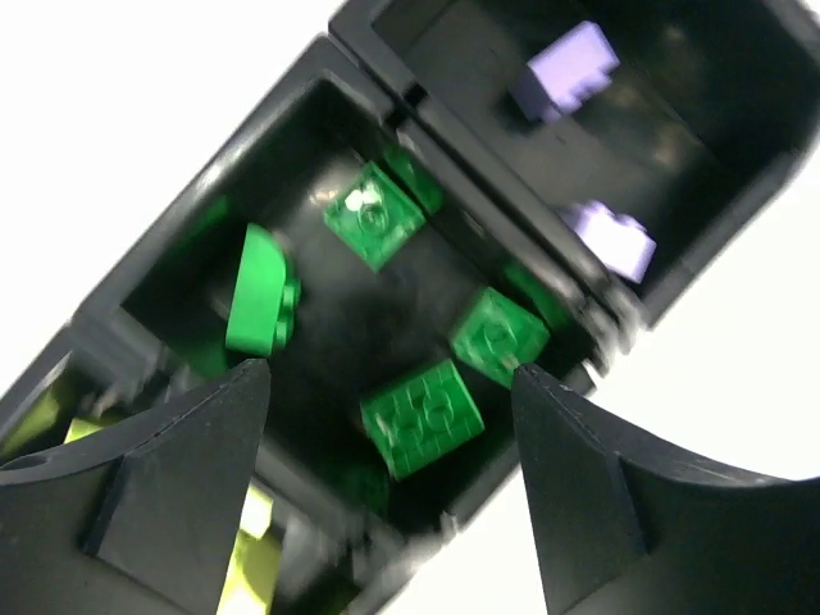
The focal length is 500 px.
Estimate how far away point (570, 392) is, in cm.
11.5
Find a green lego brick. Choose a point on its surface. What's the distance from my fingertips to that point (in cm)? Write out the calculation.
Where the fingertips would meet: at (386, 372), depth ≈ 14.9 cm
Green lego brick: at (426, 417), depth ≈ 22.3 cm
Forward = object depth - fingertip depth = 22.3 - 14.9 = 7.4 cm
Right of the fingertips ≈ 1.5 cm
Down from the fingertips ≈ 2.8 cm
Total distance = √(forward² + right² + down²) = √(7.4² + 1.5² + 2.8²) = 8.1 cm
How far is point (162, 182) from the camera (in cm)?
22.5
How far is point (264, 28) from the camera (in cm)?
22.0
